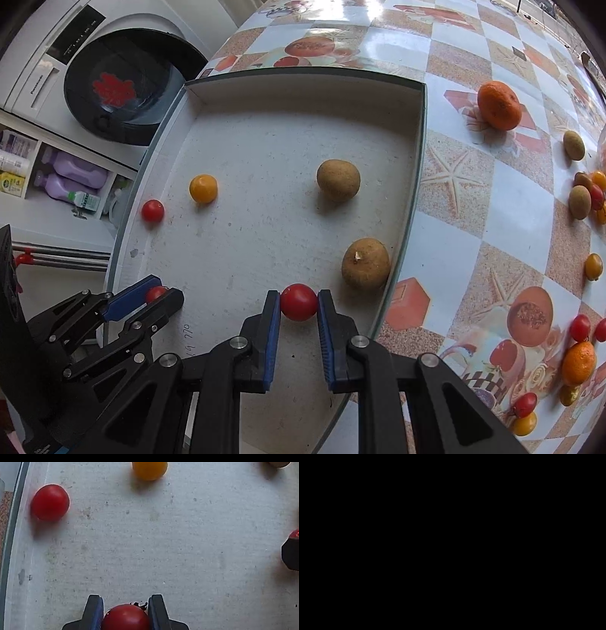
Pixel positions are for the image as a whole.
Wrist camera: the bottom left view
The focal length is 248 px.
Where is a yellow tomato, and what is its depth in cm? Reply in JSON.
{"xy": [149, 462], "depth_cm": 13.7}
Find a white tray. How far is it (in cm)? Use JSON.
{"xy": [204, 553], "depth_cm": 13.9}
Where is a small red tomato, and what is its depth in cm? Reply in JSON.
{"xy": [49, 503], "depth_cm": 12.9}
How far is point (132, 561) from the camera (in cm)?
13.7
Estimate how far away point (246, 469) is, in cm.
15.7
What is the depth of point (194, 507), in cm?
14.7
